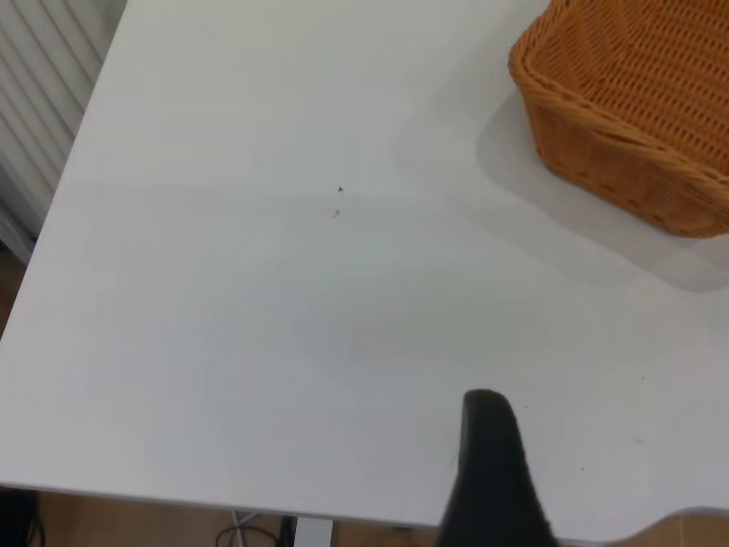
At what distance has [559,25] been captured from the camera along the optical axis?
46.8cm

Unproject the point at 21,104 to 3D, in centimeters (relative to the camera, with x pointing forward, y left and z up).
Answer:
(76.1, 37.9, 19.2)

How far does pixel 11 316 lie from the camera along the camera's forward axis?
479 mm

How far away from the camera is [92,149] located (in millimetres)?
543

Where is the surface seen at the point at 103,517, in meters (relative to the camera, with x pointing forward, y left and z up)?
(1.169, 0.446, -0.392)

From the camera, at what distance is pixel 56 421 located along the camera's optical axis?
44.3 cm

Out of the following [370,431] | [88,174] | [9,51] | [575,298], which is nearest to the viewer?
[370,431]

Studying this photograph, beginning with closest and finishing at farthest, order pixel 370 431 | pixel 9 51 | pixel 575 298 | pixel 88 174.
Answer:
pixel 370 431 → pixel 575 298 → pixel 88 174 → pixel 9 51

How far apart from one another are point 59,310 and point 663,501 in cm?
40.2

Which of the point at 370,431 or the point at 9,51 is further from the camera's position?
the point at 9,51

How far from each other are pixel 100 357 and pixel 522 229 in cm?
29.9

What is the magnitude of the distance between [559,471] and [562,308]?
0.11 meters

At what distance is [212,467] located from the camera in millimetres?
425

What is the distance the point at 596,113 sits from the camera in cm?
41.1

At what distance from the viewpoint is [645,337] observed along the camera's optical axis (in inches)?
17.80

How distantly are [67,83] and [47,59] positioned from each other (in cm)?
3.7

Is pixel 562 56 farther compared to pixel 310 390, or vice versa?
pixel 562 56

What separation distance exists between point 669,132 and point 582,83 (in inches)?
2.87

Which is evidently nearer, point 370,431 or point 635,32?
point 370,431

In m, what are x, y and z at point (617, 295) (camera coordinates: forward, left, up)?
(0.467, -0.163, -0.009)

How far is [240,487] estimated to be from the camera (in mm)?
419

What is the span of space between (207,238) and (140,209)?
59mm

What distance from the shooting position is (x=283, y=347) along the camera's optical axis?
1.510 ft
